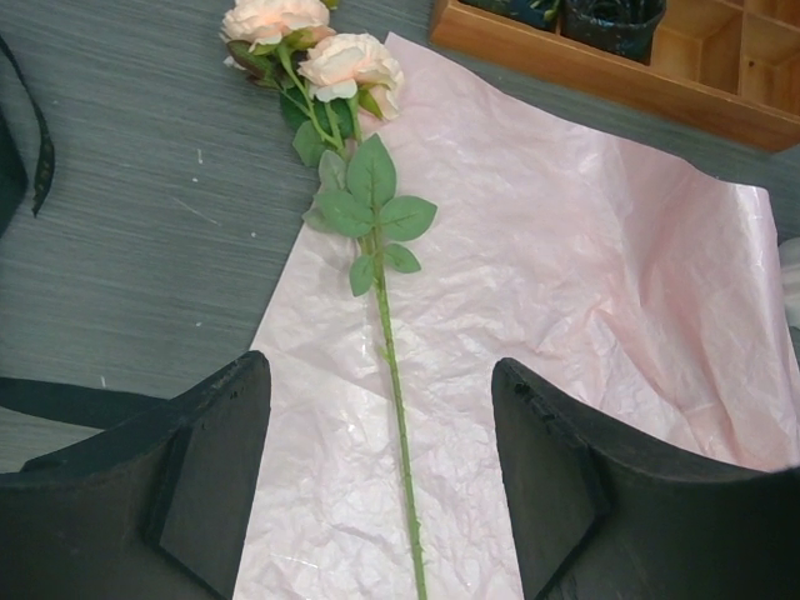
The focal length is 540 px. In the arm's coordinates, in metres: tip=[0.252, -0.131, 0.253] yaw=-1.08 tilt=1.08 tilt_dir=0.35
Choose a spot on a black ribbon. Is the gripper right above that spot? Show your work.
Black ribbon: pixel (90, 406)
Where the gripper would land: (295, 389)
Error right in the picture ≈ -0.129 m
Error up in the picture ≈ -0.012 m
Picture right, in the arm's axes = (cos(yaw), sin(yaw)) = (cos(-1.08), sin(-1.08)) = (0.471, -0.882)
Picture up, in the arm's axes = (-sin(yaw), cos(yaw)) = (0.882, 0.471)
Move = error right × picture right + error up × picture up = -0.129 × (0.471, -0.882) + (-0.012) × (0.882, 0.471) = (-0.071, 0.108) m
Goal = tip + move = (0.252, -0.131) + (-0.071, 0.108) = (0.181, -0.023) m
Distance to move = √((-0.071)² + 0.108²) = 0.129 m
Lined up (within 0.02 m)? 0.129 ≥ 0.02, so no
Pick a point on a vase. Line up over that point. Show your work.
Vase: pixel (610, 25)
Where the gripper would land: (295, 389)
Error right in the picture ≈ 0.212 m
Error up in the picture ≈ 0.262 m
Picture right, in the arm's axes = (cos(yaw), sin(yaw)) = (cos(-1.08), sin(-1.08)) = (0.471, -0.882)
Picture up, in the arm's axes = (-sin(yaw), cos(yaw)) = (0.882, 0.471)
Move = error right × picture right + error up × picture up = 0.212 × (0.471, -0.882) + 0.262 × (0.882, 0.471) = (0.331, -0.064) m
Goal = tip + move = (0.252, -0.131) + (0.331, -0.064) = (0.583, -0.195) m
Distance to move = √(0.331² + (-0.064)²) = 0.337 m
Lined up to begin with (within 0.02 m)? 0.337 ≥ 0.02, so no
